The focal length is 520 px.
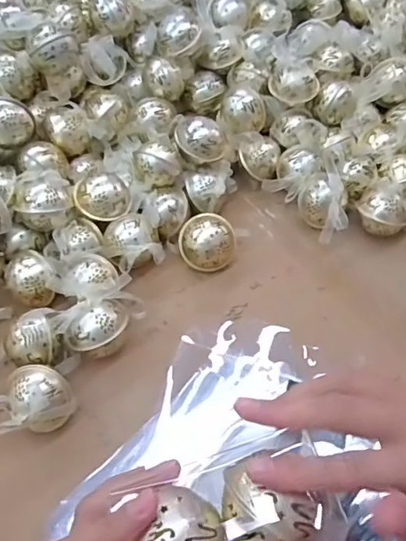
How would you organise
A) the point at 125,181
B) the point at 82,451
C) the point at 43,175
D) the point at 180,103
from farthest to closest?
the point at 180,103 > the point at 125,181 > the point at 43,175 > the point at 82,451

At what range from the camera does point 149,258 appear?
571 millimetres

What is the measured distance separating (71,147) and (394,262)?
38.6 cm

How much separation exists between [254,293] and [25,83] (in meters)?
0.362

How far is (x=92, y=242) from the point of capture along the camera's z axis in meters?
0.560

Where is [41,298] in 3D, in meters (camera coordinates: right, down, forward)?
(-0.167, 0.029, 0.544)

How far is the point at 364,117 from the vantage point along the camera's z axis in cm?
64.6

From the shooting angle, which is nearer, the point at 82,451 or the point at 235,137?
the point at 82,451

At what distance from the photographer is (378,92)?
25.57 inches

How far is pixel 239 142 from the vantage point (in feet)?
2.096

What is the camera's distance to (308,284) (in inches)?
21.65

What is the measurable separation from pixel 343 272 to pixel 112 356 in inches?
10.07

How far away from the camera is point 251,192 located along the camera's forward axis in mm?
656

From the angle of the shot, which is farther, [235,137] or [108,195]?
[235,137]

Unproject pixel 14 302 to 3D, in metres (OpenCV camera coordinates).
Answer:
(-0.197, 0.034, 0.554)

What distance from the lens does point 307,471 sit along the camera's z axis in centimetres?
24.4

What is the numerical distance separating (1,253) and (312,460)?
0.432 meters

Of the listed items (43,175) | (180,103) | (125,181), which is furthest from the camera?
(180,103)

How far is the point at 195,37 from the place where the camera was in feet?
2.063

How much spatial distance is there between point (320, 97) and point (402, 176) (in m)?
0.145

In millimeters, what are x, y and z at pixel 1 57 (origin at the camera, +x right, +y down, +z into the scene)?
(-229, -242, 598)

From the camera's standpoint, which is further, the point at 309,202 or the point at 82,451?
the point at 309,202

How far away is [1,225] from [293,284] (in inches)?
12.30
